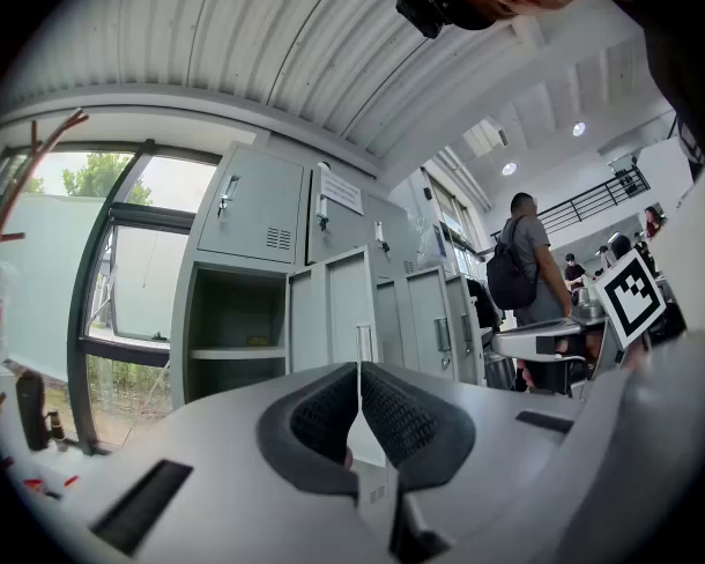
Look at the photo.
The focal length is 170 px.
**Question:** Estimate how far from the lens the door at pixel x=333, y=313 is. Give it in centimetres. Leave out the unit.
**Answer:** 36.5

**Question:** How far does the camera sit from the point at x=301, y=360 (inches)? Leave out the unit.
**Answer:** 15.9

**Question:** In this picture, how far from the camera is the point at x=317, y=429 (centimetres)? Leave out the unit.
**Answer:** 6.5

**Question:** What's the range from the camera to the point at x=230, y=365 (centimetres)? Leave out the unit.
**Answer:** 57.7

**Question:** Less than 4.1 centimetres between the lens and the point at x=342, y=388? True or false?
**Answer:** False.

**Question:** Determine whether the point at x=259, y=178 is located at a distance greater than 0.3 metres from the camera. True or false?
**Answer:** True.

